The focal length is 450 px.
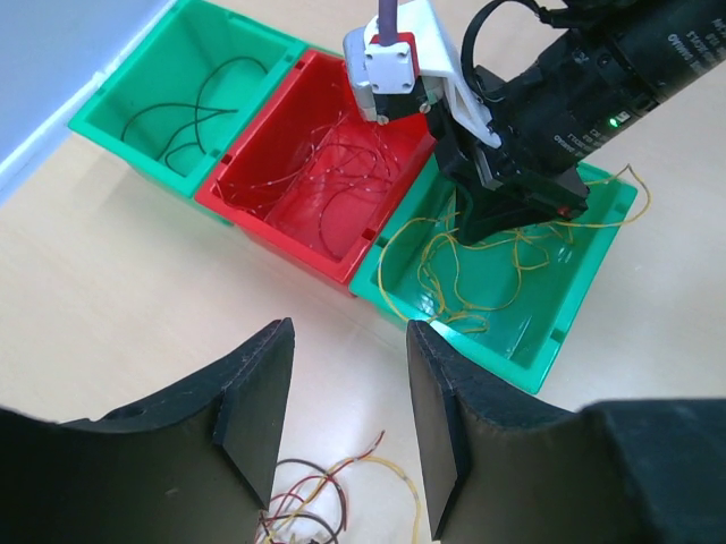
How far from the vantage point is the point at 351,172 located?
36.2 cm

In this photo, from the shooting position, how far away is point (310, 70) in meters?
0.309

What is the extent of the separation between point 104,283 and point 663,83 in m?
0.384

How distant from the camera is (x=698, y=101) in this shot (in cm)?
35.9

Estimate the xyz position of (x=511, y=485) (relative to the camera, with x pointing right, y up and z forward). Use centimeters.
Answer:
(1.7, -2.5, 5.3)

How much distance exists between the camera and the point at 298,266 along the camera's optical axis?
0.340 meters

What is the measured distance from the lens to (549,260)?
0.326 meters

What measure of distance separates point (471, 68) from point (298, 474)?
0.872 feet

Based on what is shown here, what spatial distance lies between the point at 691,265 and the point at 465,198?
0.610 feet

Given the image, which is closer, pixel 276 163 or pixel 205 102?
pixel 276 163

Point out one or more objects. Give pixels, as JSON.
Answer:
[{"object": "red bin", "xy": [284, 232]}]

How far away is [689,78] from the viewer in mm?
186

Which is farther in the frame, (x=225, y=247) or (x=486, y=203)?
(x=225, y=247)

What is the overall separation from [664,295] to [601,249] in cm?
10.0

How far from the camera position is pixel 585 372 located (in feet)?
0.994

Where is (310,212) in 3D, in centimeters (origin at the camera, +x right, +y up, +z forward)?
(-4.5, 5.2, 35.3)

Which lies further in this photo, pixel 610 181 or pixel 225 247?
pixel 225 247

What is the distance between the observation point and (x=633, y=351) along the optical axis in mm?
305
